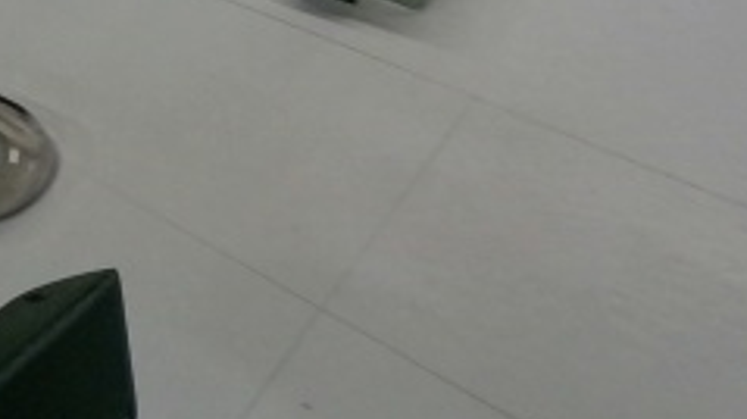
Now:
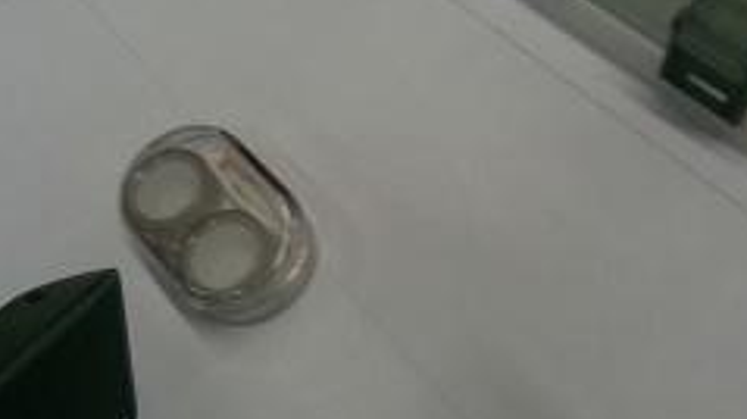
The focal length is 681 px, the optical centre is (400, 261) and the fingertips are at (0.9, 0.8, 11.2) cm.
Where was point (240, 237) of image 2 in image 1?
out of view
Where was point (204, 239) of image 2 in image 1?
out of view
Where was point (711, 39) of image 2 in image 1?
out of view
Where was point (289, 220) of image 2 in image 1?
[27, 131]
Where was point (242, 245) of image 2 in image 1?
out of view
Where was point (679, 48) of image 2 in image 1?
out of view
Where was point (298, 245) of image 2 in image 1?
[37, 148]
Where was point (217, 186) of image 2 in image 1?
out of view
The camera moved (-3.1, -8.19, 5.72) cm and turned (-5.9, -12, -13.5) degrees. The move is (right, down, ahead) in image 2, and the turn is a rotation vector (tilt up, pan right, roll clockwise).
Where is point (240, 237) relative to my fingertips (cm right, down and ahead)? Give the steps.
Match in image 1: out of view, so can't triangulate
Depth by eye ≈ 18.4 cm
Right of the camera = (x - centre x) × depth / focal length = (240 - 400) × 18.4 / 681 = -4.3 cm
Down from the camera = (y - centre y) × depth / focal length = (237 - 261) × 18.4 / 681 = -0.6 cm
From the fingertips = (right, down, depth) - fingertips = (-4.3, -0.6, 18.4) - (0.9, 0.8, 11.2) = (-5.2, -1.4, 7.2) cm
Would the fingertips close on that exact spot? no
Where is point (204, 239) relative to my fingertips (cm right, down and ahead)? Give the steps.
Match in image 1: out of view, so can't triangulate
Depth by eye ≈ 18.6 cm
Right of the camera = (x - centre x) × depth / focal length = (204 - 400) × 18.6 / 681 = -5.4 cm
Down from the camera = (y - centre y) × depth / focal length = (239 - 261) × 18.6 / 681 = -0.6 cm
From the fingertips = (right, down, depth) - fingertips = (-5.4, -0.6, 18.6) - (0.9, 0.8, 11.2) = (-6.3, -1.4, 7.4) cm
Would the fingertips close on that exact spot? no
